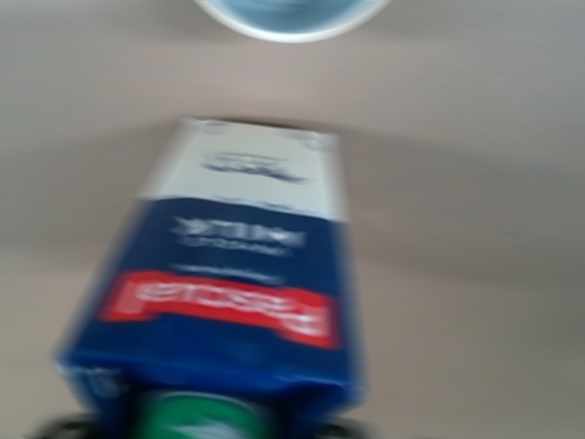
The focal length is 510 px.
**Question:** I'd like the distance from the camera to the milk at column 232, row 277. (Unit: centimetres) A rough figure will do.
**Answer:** ~14 cm

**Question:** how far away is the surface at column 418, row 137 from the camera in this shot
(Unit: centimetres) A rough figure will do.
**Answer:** ~30 cm

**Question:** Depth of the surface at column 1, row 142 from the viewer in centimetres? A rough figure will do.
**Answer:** ~30 cm

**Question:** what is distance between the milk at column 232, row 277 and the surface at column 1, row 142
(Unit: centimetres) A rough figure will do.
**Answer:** ~24 cm

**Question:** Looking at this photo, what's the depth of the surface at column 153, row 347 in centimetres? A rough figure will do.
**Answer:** ~12 cm

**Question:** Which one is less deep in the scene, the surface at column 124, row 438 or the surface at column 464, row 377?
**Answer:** The surface at column 124, row 438

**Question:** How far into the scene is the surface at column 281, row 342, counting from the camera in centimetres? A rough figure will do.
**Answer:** ~12 cm

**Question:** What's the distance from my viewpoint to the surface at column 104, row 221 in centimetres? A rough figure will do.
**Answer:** ~33 cm

